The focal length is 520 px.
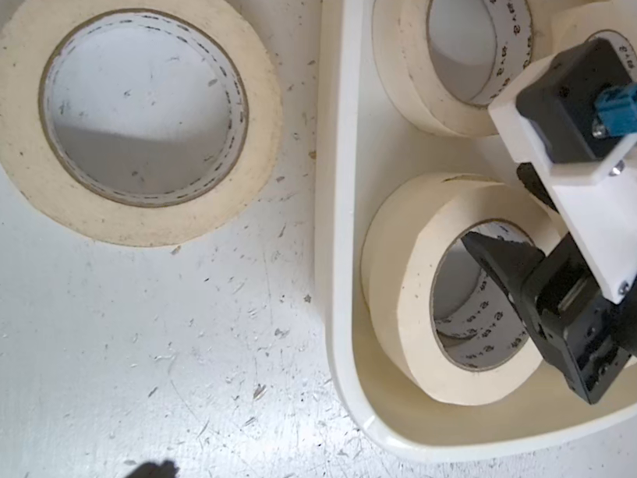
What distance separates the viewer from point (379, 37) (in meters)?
0.295

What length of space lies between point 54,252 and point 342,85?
157 mm

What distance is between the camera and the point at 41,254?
0.275 metres

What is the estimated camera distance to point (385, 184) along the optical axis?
0.324 meters

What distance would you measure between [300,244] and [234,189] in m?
0.067

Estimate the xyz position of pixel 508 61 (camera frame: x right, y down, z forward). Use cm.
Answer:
(12.6, -11.0, 32.0)

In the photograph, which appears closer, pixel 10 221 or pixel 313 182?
pixel 10 221

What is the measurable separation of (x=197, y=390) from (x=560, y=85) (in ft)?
0.784

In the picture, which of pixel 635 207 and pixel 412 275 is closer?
pixel 635 207

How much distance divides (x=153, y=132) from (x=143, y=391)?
0.124m

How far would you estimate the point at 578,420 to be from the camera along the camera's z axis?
301 mm

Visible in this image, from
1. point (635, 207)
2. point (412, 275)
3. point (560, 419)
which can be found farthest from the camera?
point (560, 419)

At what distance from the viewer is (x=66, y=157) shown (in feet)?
0.809

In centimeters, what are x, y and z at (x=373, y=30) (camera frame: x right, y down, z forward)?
(3.4, -11.5, 29.9)

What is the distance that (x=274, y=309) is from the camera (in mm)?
317

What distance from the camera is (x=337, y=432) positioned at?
13.60 inches

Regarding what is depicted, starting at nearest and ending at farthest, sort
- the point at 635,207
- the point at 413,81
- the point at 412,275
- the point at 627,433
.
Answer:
1. the point at 635,207
2. the point at 412,275
3. the point at 413,81
4. the point at 627,433

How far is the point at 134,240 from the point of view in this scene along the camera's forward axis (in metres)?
0.252

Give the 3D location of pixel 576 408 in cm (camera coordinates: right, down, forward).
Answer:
(16.4, 10.1, 31.2)

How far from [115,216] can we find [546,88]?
186 mm

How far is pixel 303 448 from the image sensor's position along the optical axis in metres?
0.338

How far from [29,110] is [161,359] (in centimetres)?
13.0

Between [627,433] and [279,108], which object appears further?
[627,433]
